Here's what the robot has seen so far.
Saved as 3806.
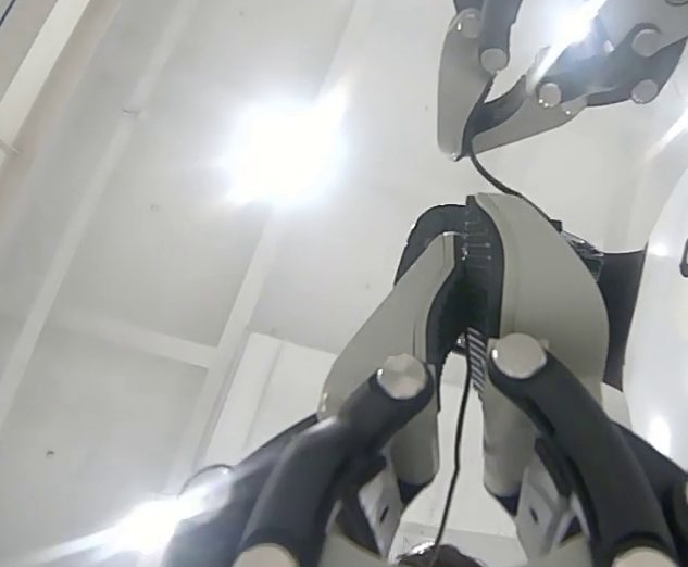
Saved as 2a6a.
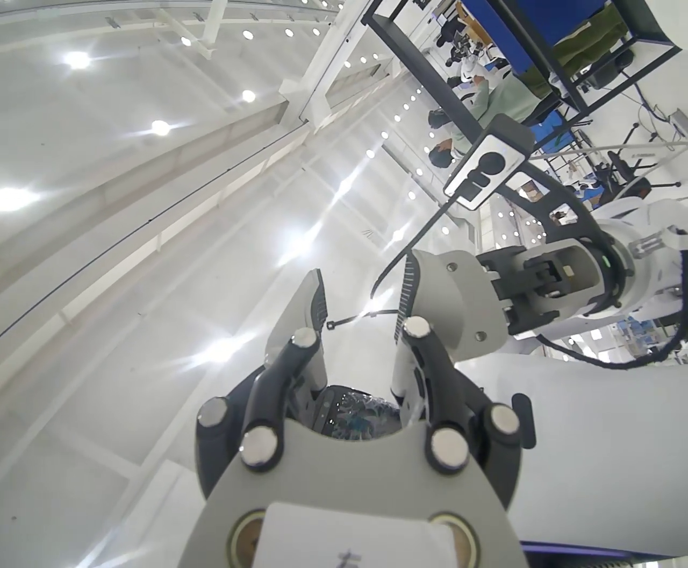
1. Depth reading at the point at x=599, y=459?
Estimated at 0.26 metres.
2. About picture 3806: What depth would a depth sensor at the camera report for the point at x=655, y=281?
The camera is 0.32 metres from the point at x=655, y=281.
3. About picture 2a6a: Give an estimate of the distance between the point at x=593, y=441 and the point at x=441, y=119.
Around 3.41 metres, point to point.
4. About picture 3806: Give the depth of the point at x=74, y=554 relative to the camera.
It's roughly 6.19 metres from the lens.
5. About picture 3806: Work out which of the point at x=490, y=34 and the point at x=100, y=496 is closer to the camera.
The point at x=490, y=34 is the nearer one.
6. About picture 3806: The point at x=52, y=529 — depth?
It's roughly 6.20 metres from the lens.
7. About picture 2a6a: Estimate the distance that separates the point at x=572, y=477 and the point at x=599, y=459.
About 0.04 metres apart.
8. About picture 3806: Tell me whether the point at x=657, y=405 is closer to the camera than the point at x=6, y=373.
Yes
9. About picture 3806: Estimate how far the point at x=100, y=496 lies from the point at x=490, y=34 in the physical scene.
6.96 metres
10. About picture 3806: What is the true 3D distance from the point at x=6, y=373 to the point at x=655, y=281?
Around 6.53 metres, point to point.
